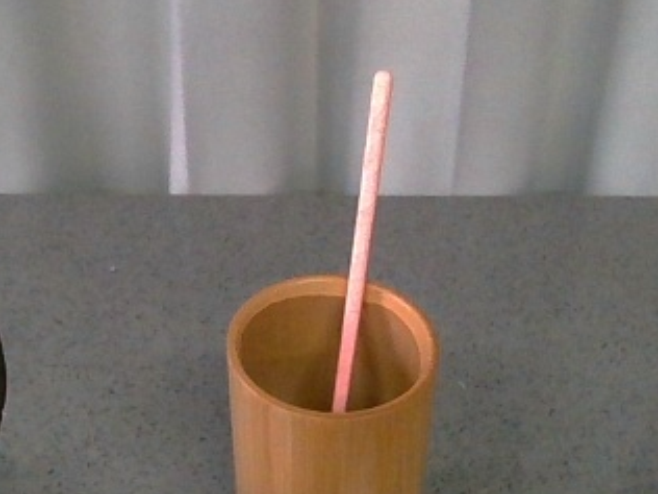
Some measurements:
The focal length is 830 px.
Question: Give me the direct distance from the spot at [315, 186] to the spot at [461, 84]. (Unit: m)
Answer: 0.153 meters

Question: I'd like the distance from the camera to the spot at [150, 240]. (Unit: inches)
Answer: 23.9 inches

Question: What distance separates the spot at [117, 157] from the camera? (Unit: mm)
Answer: 680 millimeters

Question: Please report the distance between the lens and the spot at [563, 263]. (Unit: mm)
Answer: 604 millimeters

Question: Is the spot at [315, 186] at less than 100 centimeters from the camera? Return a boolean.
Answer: True

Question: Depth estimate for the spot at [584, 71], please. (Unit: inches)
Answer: 25.6 inches

